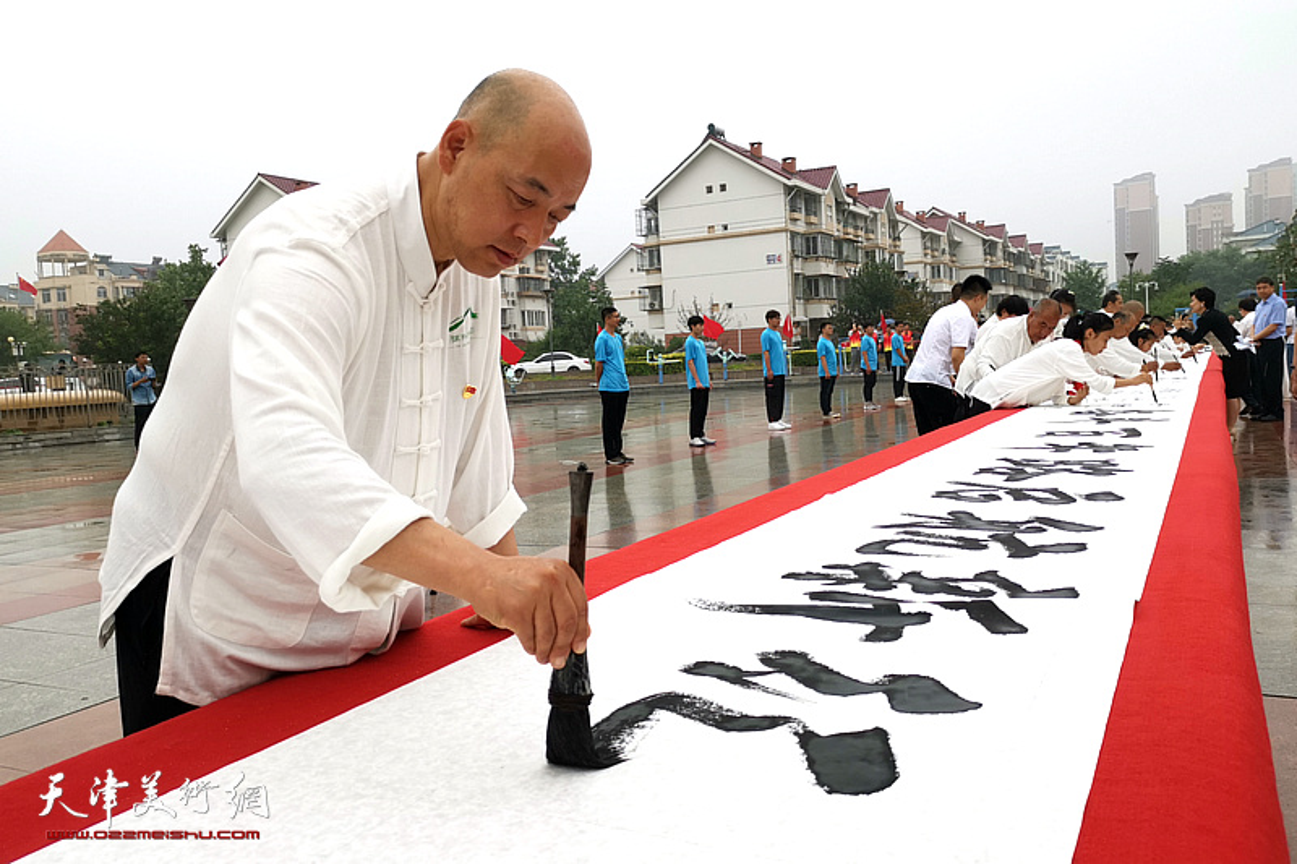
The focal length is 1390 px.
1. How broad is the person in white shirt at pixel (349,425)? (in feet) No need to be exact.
2 ft.
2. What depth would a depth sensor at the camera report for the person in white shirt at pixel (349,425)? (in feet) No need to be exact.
6 ft.
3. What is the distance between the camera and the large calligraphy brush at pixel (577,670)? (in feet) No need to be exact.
5 ft.
